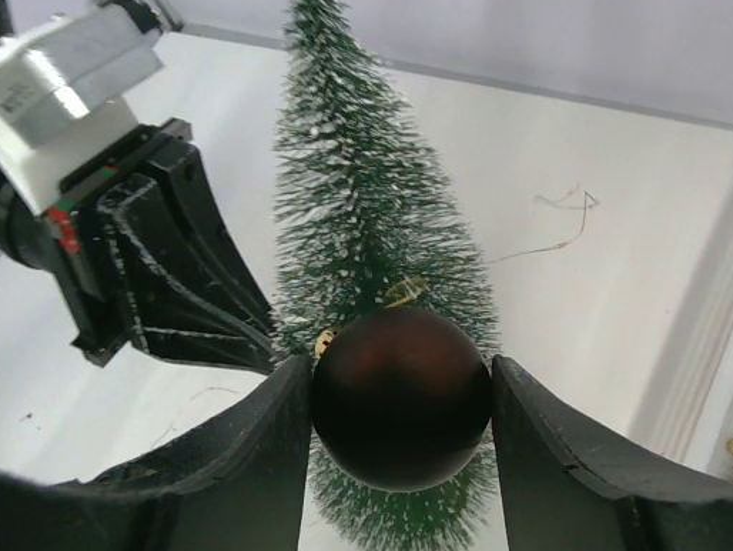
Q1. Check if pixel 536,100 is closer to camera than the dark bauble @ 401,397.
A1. No.

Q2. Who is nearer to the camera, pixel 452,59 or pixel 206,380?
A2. pixel 206,380

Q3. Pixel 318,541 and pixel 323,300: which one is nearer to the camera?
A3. pixel 323,300

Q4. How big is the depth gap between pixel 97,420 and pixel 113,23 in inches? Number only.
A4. 15.2

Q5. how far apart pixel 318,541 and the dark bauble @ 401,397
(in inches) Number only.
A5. 15.7

